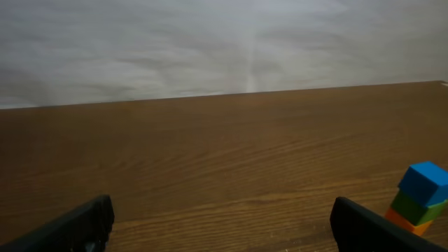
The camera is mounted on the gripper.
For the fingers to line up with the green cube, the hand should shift 0.181 metres right.
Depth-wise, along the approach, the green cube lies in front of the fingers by 0.094 metres.
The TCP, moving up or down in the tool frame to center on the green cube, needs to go 0.094 metres down.
